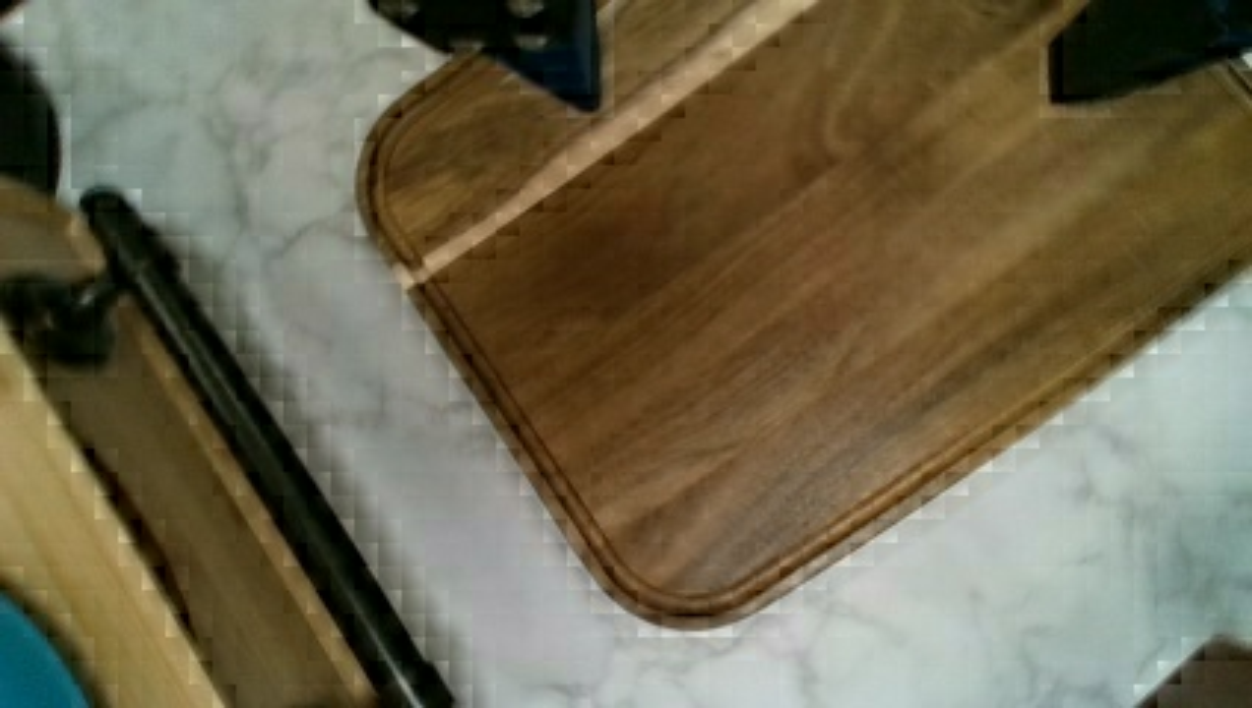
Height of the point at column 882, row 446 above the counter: 1.8 cm
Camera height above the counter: 44.5 cm
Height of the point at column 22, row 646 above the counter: 14.8 cm
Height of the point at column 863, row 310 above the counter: 1.9 cm
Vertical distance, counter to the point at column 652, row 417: 1.6 cm
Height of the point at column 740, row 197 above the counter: 1.8 cm
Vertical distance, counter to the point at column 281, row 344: 0.0 cm
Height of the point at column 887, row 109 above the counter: 1.9 cm
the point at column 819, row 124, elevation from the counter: 1.9 cm
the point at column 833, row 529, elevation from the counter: 1.7 cm
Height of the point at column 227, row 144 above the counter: 0.0 cm
